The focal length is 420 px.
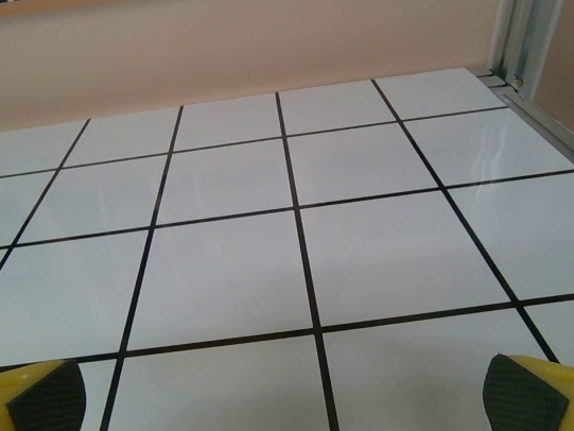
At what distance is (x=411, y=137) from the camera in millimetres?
345

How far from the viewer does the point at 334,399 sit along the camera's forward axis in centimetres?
18.0

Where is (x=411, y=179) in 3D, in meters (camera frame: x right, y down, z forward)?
(0.088, -0.025, 0.300)

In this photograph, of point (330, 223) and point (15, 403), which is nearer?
point (15, 403)

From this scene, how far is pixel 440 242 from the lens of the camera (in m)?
0.249

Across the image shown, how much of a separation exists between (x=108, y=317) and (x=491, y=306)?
202 mm

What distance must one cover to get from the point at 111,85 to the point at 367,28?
0.904 ft

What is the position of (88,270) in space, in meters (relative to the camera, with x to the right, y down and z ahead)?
(-0.125, 0.034, 0.258)

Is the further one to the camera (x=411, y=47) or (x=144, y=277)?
(x=411, y=47)

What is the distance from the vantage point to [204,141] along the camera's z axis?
374 mm

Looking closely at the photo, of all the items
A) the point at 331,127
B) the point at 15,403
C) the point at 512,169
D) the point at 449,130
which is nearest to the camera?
the point at 15,403

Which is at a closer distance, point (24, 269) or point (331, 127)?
point (24, 269)

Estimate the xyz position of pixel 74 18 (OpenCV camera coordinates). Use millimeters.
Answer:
(-209, -194, 409)

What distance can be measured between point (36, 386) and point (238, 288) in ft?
0.529

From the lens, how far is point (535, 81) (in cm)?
41.8

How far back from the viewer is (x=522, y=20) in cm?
42.5

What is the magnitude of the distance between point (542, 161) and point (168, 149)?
0.296 m

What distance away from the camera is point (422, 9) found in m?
0.433

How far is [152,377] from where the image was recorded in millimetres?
196

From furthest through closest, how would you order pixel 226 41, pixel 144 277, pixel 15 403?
pixel 226 41 > pixel 144 277 > pixel 15 403

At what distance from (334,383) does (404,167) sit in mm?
181

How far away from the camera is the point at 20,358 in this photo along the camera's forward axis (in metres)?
0.211

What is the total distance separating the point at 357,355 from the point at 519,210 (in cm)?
14.8
